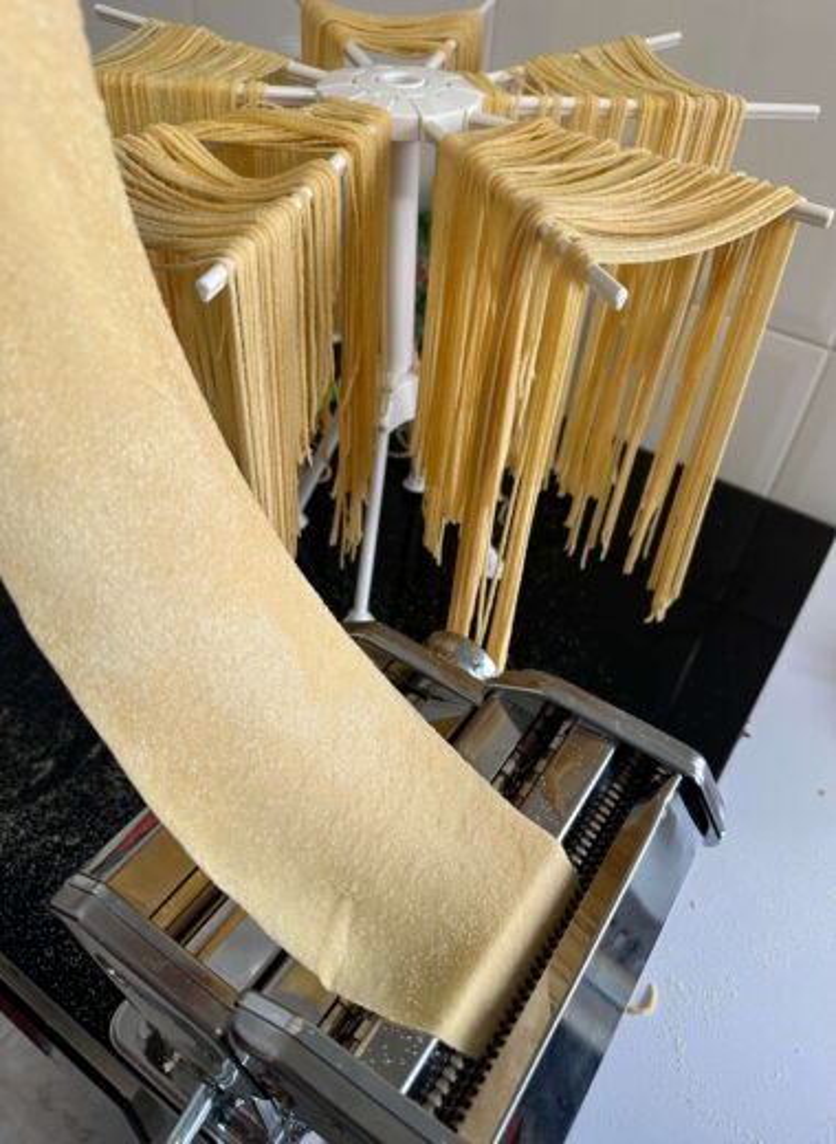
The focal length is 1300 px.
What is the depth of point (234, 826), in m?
0.413
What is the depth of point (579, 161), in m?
0.560
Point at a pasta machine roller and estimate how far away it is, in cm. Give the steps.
Pixel: (350, 1054)
Endpoints: (139, 1068), (713, 784)
Apparent span = √((713 − 139)² + (1068 − 784)²) = 640 px
True span ≈ 21.9 cm
Distance from the camera = focal length × true span / apparent span = 1300 × 21.9 / 640 = 44.5 cm
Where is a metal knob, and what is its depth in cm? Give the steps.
Pixel: (463, 654)
Endpoints: (430, 636), (498, 674)
Apparent span = √((498 − 430)² + (674 − 636)²) = 78 px
True span ≈ 3.2 cm
Distance from the camera = focal length × true span / apparent span = 1300 × 3.2 / 78 = 53.3 cm
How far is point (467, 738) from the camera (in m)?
0.494
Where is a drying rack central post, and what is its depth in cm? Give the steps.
Pixel: (410, 126)
Endpoints: (370, 619), (410, 64)
Apparent span = √((410 − 370)² + (619 − 64)²) = 556 px
True span ≈ 25.6 cm
Distance from the camera = focal length × true span / apparent span = 1300 × 25.6 / 556 = 59.9 cm
